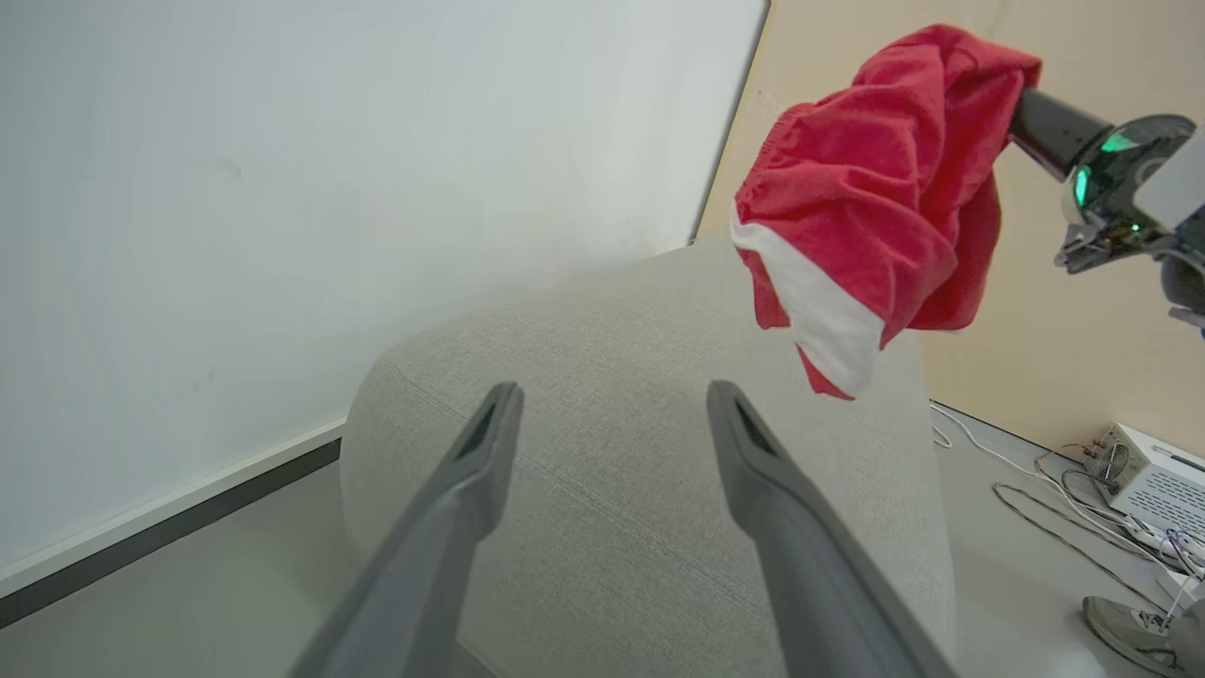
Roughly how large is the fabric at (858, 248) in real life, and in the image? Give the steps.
Real size ≈ 17.8 cm
Endpoints: (822, 392), (912, 35)
Apparent size = √((912 − 822)² + (392 − 35)²) = 368 px
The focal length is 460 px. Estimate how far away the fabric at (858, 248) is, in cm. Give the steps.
Depth = focal length × real size / apparent size = 460 × 17.8 / 368 = 22.2 cm
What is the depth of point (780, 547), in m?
0.070
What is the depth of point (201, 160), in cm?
42.3
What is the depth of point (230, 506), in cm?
59.5
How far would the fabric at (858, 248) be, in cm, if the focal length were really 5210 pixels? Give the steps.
Depth = focal length × real size / apparent size = 5210 × 17.8 / 368 = 252.0 cm
